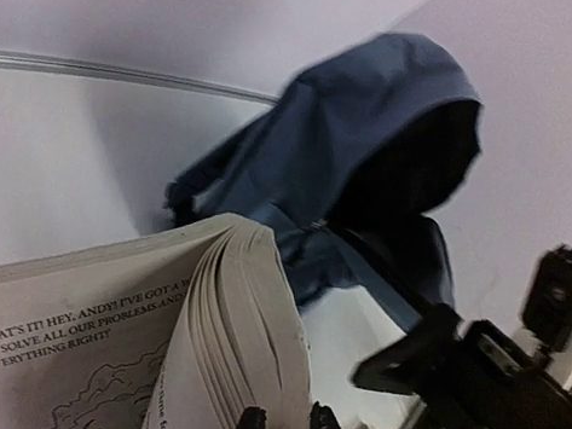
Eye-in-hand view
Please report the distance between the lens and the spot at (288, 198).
Depth: 38.7 cm.

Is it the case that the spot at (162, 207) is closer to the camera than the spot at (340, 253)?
Nope.

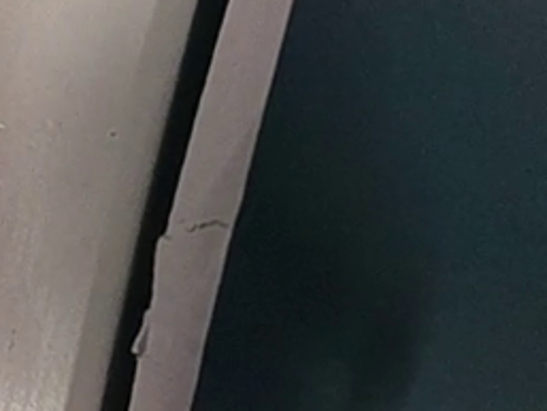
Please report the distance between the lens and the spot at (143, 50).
Depth: 13.4 cm.

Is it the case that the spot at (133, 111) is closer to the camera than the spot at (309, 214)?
Nope.

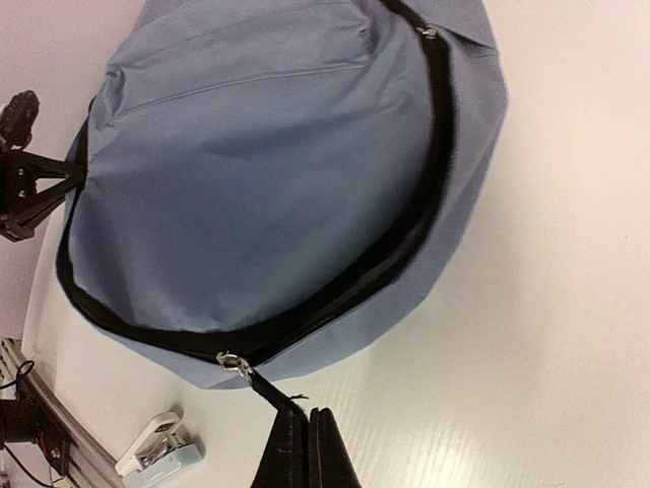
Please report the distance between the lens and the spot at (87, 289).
Depth: 21.9 cm.

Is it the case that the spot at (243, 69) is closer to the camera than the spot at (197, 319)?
Nope.

